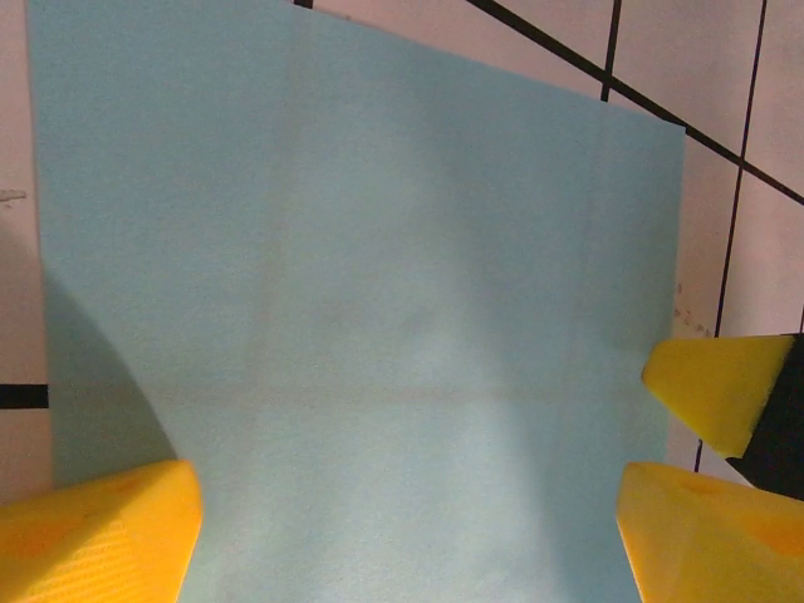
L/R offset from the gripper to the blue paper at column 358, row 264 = left by 1.1 cm
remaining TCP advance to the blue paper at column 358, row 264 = 3.5 cm
